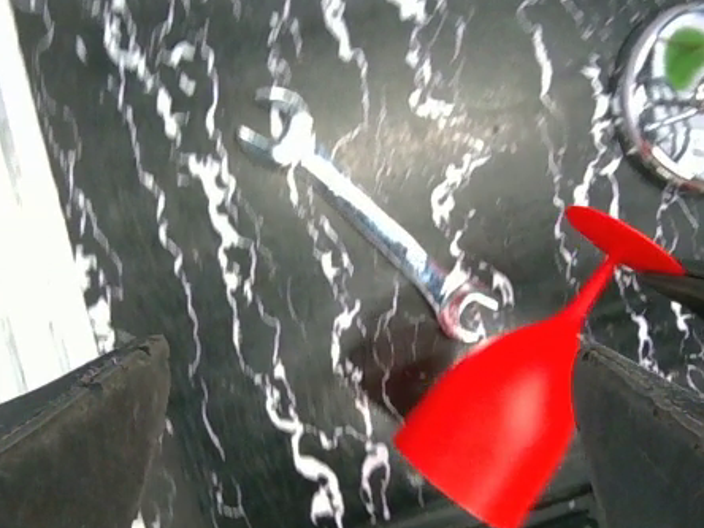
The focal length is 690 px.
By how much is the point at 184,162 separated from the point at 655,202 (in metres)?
0.345

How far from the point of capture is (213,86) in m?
0.461

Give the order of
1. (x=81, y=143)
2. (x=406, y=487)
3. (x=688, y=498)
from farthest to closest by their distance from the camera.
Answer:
1. (x=406, y=487)
2. (x=81, y=143)
3. (x=688, y=498)

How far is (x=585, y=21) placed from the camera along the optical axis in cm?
50.2

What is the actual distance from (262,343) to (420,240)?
0.429 feet

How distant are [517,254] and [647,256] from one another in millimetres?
137

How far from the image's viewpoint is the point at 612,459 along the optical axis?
12.2cm

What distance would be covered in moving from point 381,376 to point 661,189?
256 millimetres

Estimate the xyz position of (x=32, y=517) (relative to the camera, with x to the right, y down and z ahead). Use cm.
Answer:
(-4.3, 3.4, 9.3)

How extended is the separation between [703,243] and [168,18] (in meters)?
0.421

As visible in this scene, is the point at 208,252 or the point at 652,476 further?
the point at 208,252

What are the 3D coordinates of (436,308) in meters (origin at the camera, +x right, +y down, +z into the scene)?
(0.060, 0.031, 0.480)

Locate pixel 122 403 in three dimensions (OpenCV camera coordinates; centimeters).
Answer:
(-4.1, 2.5, 12.5)

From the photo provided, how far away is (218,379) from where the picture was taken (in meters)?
0.461

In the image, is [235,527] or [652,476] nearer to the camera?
[652,476]

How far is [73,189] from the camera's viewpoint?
1.471 feet

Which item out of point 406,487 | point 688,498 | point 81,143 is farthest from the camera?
point 406,487

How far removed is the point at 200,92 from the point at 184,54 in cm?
2.7

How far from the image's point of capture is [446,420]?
360 millimetres

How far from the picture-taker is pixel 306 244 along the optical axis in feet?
1.543

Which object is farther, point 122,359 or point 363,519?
point 363,519

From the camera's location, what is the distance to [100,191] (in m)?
0.451

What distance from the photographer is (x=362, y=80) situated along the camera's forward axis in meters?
0.476
